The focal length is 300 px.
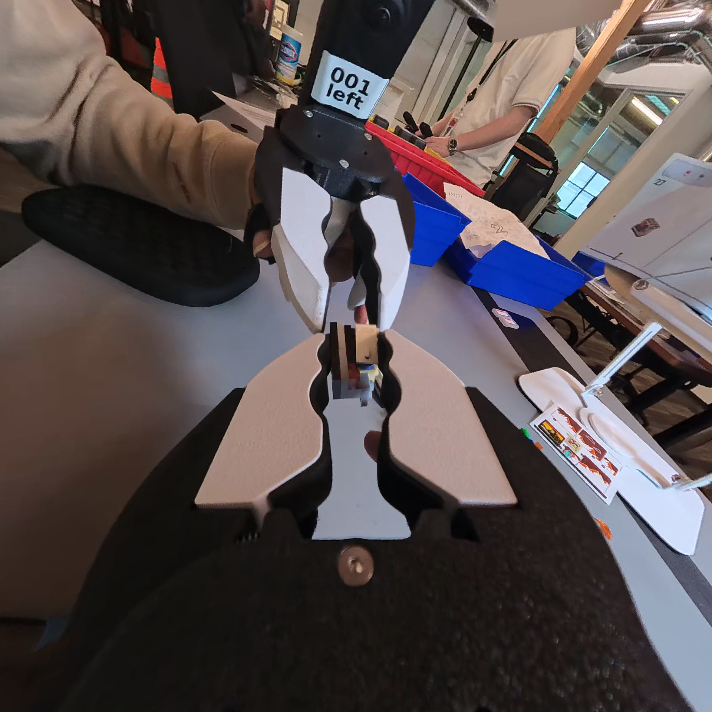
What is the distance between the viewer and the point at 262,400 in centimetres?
9.0

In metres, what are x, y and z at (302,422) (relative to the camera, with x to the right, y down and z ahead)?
(-0.015, 0.018, 0.082)

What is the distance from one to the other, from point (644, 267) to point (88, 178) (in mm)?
581

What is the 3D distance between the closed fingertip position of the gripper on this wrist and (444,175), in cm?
75.4

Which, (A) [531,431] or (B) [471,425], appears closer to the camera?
(B) [471,425]

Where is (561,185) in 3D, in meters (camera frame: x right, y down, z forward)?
(3.407, -2.830, 4.950)

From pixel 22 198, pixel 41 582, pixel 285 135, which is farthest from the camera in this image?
pixel 22 198

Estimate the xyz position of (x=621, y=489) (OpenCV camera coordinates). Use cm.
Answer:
(28.1, 14.1, 31.6)

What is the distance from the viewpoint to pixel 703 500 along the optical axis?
14.84 inches

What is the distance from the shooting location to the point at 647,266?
0.33 m

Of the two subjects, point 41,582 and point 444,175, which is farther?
point 444,175

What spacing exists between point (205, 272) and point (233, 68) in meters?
1.14

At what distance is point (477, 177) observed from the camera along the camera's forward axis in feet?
4.79

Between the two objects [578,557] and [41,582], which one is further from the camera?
[41,582]

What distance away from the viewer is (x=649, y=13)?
10.108 ft

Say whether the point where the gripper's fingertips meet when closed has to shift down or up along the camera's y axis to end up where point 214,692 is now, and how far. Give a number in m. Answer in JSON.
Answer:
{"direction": "down", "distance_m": 0.051}

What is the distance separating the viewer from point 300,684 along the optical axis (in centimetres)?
3.8

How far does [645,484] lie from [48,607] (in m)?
0.51

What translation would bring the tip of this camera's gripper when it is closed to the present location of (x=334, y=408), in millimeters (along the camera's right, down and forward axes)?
(-17, 51, 98)

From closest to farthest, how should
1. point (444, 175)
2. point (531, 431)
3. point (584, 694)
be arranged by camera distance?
point (584, 694)
point (531, 431)
point (444, 175)

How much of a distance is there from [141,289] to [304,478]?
254 millimetres

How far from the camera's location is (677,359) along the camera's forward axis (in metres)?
1.25

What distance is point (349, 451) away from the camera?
22.0 centimetres

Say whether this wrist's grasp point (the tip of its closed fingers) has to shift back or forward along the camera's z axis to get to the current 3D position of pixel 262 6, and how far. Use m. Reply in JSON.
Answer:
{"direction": "forward", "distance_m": 0.872}

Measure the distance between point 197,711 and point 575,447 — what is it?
16.00 inches

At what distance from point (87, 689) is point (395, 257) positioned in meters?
0.17

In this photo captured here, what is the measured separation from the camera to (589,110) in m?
4.80
